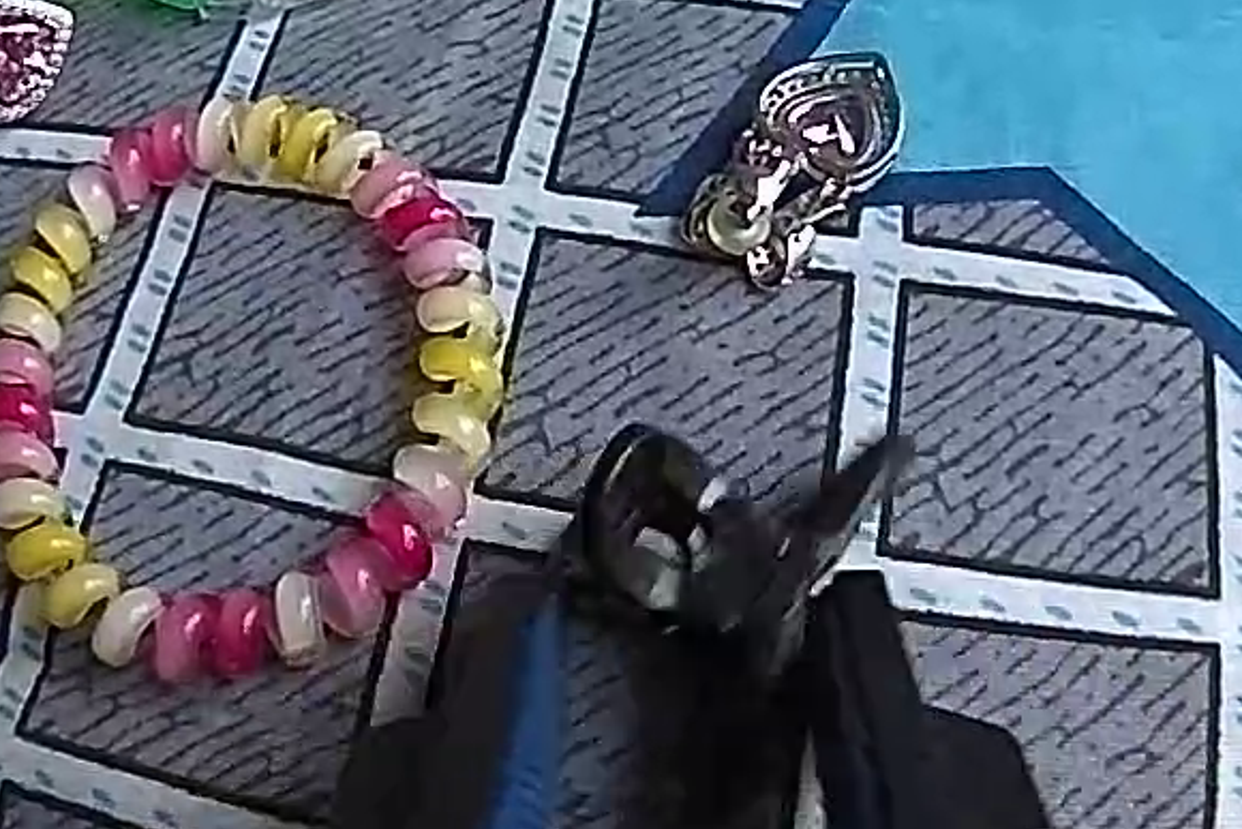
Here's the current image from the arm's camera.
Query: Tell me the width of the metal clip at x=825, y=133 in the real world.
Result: 1.6 cm
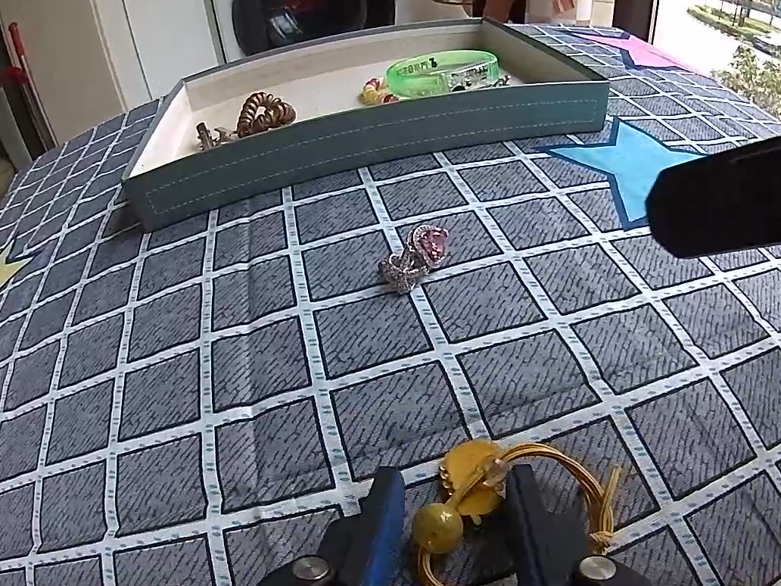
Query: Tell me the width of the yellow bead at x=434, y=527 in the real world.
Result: 1.3 cm
